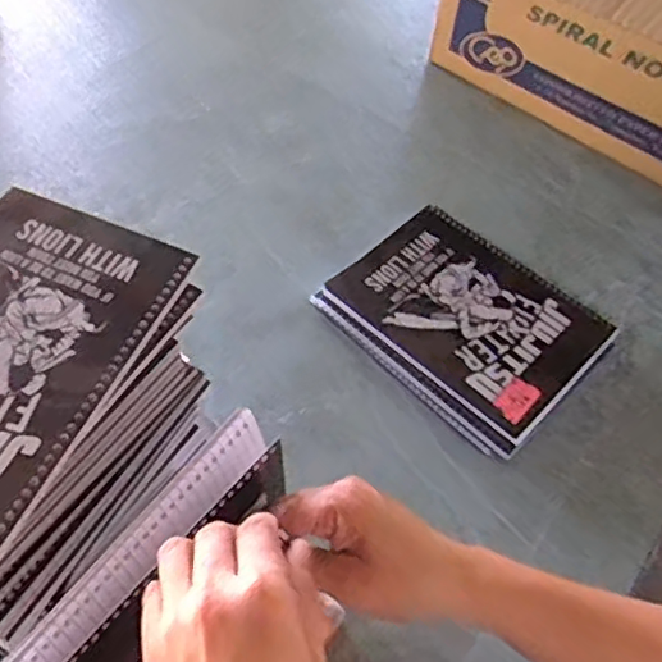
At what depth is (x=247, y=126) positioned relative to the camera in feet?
2.544

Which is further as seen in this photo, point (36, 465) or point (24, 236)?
point (24, 236)

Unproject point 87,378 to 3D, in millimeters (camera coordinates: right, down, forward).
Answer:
(-131, 25, 386)

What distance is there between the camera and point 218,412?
23.51 inches

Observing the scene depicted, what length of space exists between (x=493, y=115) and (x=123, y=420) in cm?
56.6

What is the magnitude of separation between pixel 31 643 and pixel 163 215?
0.444m

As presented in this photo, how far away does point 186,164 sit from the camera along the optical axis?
2.445ft

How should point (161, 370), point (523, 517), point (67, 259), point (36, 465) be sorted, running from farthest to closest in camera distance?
1. point (523, 517)
2. point (161, 370)
3. point (67, 259)
4. point (36, 465)

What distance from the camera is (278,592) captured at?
30.0 cm

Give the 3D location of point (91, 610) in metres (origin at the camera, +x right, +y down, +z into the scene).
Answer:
(-0.114, 0.131, 0.350)

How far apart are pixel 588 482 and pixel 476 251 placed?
21.1cm

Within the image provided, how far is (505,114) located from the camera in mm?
822

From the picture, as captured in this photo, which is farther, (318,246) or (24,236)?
(318,246)

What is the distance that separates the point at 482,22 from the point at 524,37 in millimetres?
52

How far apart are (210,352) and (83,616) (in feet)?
0.973

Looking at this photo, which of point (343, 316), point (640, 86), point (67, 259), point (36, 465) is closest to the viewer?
point (36, 465)

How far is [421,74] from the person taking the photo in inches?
33.41

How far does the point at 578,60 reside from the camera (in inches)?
28.89

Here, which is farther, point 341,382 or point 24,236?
point 341,382

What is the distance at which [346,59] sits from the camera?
890 millimetres

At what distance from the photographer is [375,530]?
0.374 m

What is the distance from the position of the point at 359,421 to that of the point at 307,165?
292 mm

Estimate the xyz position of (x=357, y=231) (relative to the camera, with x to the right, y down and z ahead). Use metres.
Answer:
(0.025, -0.097, 0.697)
